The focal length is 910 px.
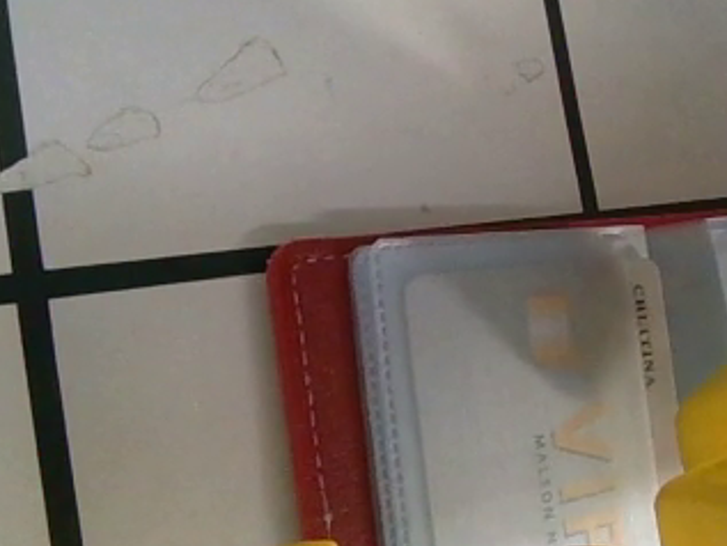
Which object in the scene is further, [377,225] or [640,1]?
[640,1]

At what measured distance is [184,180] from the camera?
13.5 cm

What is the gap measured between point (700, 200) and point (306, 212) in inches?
3.49

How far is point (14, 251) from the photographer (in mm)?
123

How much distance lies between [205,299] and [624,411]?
0.237ft

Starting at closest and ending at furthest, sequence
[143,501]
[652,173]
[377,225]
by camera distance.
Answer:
1. [143,501]
2. [377,225]
3. [652,173]

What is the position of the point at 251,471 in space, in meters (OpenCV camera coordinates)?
(-0.016, 0.029, 0.133)

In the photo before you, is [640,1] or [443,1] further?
[640,1]

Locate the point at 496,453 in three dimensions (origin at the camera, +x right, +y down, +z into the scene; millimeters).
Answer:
(21, 28, 140)

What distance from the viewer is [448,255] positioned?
0.140 metres

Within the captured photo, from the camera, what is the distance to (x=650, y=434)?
15.4 cm

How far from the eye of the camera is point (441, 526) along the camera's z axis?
0.444ft

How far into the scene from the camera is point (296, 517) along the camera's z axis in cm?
13.5

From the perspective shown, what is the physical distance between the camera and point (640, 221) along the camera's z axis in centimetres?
16.9

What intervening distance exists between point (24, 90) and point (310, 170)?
0.140ft

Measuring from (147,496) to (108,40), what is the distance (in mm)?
65

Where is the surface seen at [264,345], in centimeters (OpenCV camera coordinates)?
(-1.4, 1.1, 13.7)

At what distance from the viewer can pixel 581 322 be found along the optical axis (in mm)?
150

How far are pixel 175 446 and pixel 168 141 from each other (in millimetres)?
44

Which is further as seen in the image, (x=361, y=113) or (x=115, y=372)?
(x=361, y=113)

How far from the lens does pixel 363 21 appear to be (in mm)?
153

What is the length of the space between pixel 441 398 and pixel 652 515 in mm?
46

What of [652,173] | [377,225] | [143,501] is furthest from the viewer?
[652,173]
